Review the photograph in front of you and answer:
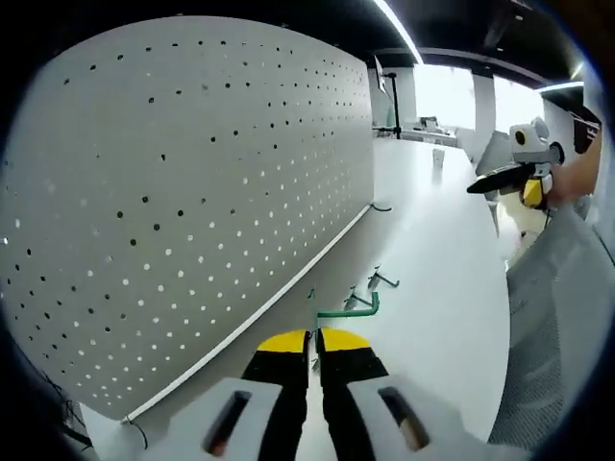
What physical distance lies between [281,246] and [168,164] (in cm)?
18.0

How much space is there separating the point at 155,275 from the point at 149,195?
0.232 feet

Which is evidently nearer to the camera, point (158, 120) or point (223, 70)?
point (158, 120)

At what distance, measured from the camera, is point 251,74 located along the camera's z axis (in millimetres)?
159

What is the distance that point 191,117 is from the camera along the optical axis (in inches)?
5.21

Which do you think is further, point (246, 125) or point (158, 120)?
point (246, 125)

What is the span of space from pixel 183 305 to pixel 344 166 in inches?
13.30

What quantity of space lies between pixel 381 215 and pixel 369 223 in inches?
1.97

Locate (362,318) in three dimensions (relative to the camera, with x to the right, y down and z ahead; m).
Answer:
(0.070, 0.111, 0.248)

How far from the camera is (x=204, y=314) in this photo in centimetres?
19.4

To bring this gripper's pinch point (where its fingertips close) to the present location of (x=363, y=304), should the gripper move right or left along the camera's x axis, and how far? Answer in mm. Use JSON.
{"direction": "right", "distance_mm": 77}

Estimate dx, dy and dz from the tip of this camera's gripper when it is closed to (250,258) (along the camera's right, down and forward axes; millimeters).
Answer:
(-69, -22, 111)

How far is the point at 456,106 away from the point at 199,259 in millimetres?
5855

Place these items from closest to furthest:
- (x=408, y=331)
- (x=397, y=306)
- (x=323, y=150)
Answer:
1. (x=408, y=331)
2. (x=397, y=306)
3. (x=323, y=150)

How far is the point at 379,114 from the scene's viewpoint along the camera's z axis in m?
4.197

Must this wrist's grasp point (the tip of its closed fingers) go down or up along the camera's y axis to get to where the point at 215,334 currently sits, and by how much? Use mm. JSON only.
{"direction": "down", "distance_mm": 74}

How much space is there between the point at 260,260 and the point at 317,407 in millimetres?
189

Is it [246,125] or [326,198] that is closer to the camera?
[246,125]

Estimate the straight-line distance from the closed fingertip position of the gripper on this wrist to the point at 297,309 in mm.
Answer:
161

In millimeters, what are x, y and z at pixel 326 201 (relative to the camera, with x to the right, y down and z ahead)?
(27, -57, 338)

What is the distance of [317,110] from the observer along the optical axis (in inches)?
10.19

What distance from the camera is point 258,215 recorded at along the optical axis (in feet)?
0.751

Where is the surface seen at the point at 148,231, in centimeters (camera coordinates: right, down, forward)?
(-13.5, -0.2, 13.0)

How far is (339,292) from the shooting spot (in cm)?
29.3

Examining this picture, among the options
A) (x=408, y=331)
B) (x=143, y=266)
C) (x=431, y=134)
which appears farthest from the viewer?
(x=431, y=134)

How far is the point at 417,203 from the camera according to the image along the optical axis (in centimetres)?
51.1

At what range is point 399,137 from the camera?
6.186 feet
